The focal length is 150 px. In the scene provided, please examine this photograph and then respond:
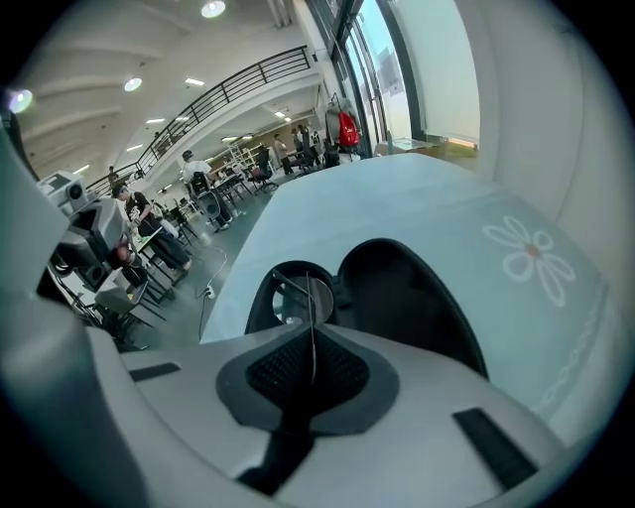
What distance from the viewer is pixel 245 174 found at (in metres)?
3.962

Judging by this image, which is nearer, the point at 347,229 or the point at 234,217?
the point at 347,229

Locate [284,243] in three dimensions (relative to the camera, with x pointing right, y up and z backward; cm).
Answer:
(-5.3, 1.2, -24.4)

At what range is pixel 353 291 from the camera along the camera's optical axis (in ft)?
0.430

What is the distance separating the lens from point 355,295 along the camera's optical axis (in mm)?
128

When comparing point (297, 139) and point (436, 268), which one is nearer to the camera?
point (436, 268)

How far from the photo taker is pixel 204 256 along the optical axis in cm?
212.4

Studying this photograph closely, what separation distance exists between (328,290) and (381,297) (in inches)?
1.85

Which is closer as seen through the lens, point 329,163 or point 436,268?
point 436,268

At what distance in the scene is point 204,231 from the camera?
10.031 ft

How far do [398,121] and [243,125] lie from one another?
4.699 m

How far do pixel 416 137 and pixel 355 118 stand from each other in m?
1.723

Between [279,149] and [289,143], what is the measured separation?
40.6 centimetres

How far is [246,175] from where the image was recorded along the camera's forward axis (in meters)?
3.950

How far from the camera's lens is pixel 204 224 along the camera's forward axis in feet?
11.408

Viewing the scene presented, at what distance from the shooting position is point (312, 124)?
3579 mm

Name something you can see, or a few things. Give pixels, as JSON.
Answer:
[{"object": "glasses", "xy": [296, 295]}]

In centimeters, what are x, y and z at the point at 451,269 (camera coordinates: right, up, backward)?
(13.8, -1.9, -12.0)
